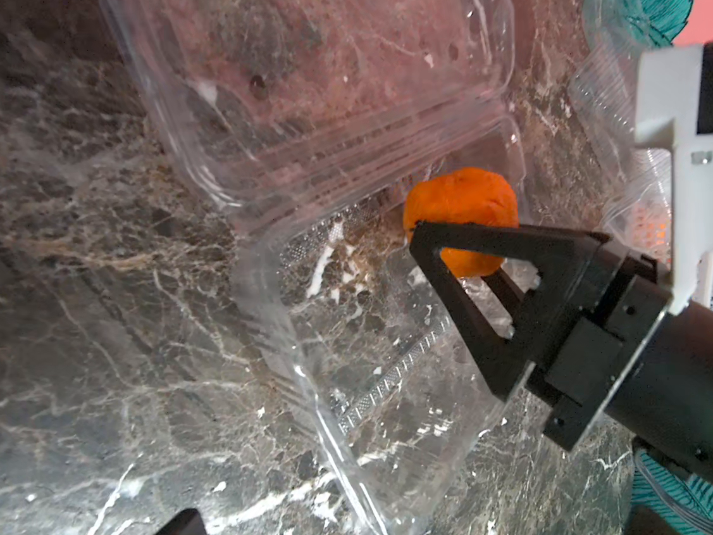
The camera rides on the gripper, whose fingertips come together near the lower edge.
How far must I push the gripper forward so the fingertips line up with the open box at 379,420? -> Moving straight along its axis, the tool tip reaches the level of the open box at 379,420 after 12.3 cm.
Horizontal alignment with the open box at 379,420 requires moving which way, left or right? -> Horizontally, the open box at 379,420 is offset from the gripper to the left.
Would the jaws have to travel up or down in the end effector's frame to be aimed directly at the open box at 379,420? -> In the tool frame, pointing straight at the open box at 379,420 requires the gripper to move down.
